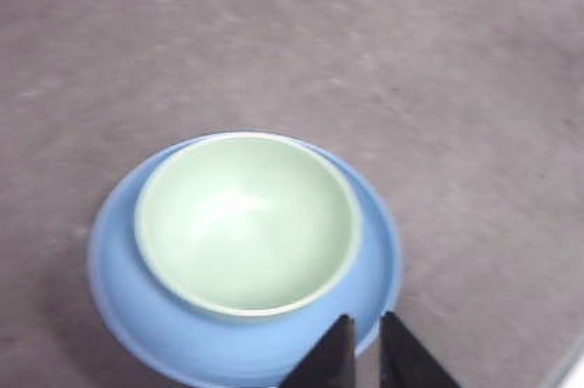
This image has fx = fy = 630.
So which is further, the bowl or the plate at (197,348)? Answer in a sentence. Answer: Between the bowl and the plate at (197,348), the more distant from the lens is the bowl.
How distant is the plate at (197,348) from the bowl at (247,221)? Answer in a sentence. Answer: The 3D distance between the bowl at (247,221) and the plate at (197,348) comes to 100 millimetres.
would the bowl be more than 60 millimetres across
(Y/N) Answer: Y
